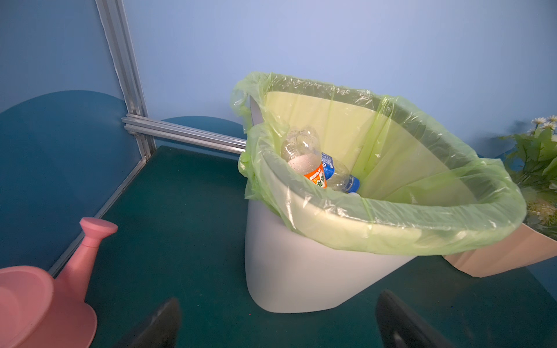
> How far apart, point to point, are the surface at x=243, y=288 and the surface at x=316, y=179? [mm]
They're about 237 millimeters apart.
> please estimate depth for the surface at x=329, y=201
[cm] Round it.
Somewhere near 12 centimeters.
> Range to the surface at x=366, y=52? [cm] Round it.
That's 41 centimeters.
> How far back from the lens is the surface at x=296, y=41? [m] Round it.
Maybe 0.40 meters.
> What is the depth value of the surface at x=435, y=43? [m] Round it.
Approximately 0.39 meters.
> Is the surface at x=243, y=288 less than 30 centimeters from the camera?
no
